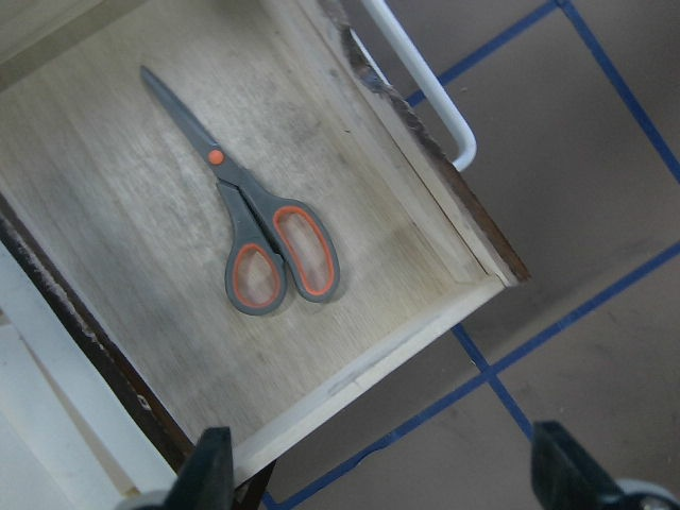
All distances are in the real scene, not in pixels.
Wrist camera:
Operator: For the log: distance between the spot at (83, 356) and the spot at (45, 172)?
Robot: 15.1 centimetres
Operator: Calculate the distance from the spot at (310, 57) to the spot at (644, 162).
Robot: 30.7 centimetres
Operator: Which is at less depth: the spot at (644, 162) or the spot at (45, 172)?
Robot: The spot at (45, 172)
Operator: Which object, the spot at (310, 57) or the spot at (628, 440), has more distance to the camera?
Robot: The spot at (628, 440)
Operator: Need depth of the spot at (596, 84) from the camera.
Robot: 43.2 centimetres
Operator: Is it the spot at (639, 463) or the spot at (83, 356) that's farther from the camera?
Robot: The spot at (639, 463)
Operator: How far from the spot at (639, 463) is the spot at (596, 84)?
Robot: 34.5 centimetres
